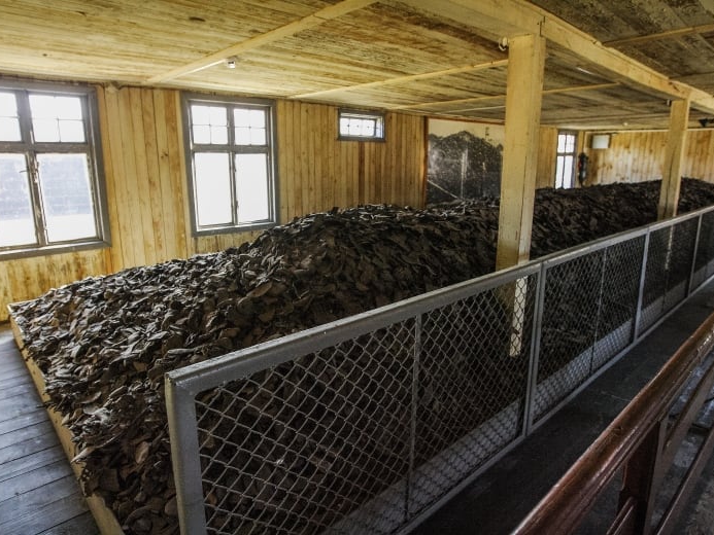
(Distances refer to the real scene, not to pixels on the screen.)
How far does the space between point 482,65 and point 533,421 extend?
3301mm

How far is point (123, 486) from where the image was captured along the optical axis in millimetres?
1904

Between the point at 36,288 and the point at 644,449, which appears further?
the point at 36,288

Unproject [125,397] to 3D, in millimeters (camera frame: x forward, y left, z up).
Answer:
(2223, 1230, -691)

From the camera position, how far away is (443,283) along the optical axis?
3.15m

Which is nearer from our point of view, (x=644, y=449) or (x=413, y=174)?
(x=644, y=449)

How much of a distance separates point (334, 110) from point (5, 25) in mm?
5138

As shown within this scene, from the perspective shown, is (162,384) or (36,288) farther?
(36,288)

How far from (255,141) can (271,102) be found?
2.14ft

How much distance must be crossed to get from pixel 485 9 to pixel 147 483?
2842 mm

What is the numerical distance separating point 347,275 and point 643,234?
2.56 meters

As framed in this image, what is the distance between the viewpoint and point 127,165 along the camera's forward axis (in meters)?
5.34

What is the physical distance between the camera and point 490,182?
10.8 m

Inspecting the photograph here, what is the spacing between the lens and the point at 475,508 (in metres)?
2.11

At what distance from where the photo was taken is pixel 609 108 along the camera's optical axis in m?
7.55

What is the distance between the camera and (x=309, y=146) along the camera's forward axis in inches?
286

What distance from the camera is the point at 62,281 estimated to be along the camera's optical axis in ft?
16.4

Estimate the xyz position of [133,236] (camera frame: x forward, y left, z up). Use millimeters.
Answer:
(5525, 2945, 414)

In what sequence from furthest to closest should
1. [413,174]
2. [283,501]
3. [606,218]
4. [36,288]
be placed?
[413,174] > [606,218] > [36,288] > [283,501]

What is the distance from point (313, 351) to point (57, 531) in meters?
1.71

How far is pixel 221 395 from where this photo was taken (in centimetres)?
207

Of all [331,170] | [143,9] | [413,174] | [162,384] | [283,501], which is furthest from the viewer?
[413,174]

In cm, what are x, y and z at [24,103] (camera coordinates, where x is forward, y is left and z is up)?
(457, 366, 181)
